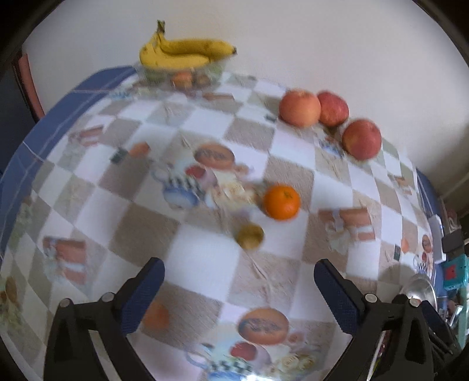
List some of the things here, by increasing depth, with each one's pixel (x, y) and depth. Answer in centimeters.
1. red apple: [246, 351]; 13.1 cm
2. red apple: [362, 139]; 23.5 cm
3. red apple: [298, 108]; 23.9 cm
4. red apple: [334, 110]; 26.3 cm
5. clear plastic container: [208, 75]; 27.1 cm

